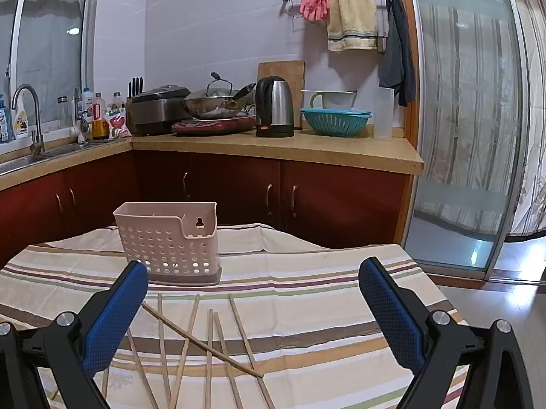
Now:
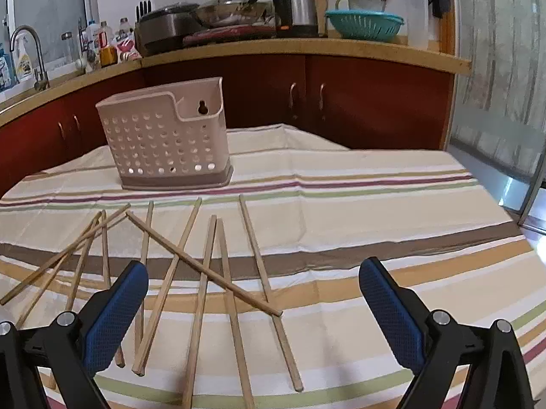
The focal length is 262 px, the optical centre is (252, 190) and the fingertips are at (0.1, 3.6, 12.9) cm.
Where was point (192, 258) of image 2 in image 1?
[198, 340]
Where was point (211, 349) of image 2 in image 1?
[219, 399]
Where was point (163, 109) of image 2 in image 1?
[172, 228]
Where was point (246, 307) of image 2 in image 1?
[239, 372]
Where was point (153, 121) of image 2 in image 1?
[164, 236]
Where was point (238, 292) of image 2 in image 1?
[233, 363]
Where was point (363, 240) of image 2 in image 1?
[318, 326]
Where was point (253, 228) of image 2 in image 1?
[240, 319]
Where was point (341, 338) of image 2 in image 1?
[302, 389]
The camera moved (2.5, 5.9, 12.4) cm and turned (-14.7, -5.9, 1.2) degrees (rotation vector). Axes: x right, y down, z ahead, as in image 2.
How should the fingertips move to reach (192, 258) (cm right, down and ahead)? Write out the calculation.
Same point in image 1: (198, 340)
Lens distortion: too large to triangulate
Estimated depth ≈ 24.9 cm
Right of the camera ≈ -6.0 cm
Down from the camera ≈ 6.8 cm
Offset = (right, down, depth) - fingertips = (-6.0, 6.8, 24.9) - (0.1, 3.6, 12.9) = (-6.1, 3.2, 12.0) cm
Would closing now pinch that exact spot? no
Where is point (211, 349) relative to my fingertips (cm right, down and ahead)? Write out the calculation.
Same point in image 1: (219, 399)
Lens distortion: too large to triangulate
Estimated depth ≈ 17.7 cm
Right of the camera ≈ -3.2 cm
Down from the camera ≈ 12.6 cm
Offset = (right, down, depth) - fingertips = (-3.2, 12.6, 17.7) - (0.1, 3.6, 12.9) = (-3.3, 9.0, 4.8) cm
Would closing now pinch that exact spot? no
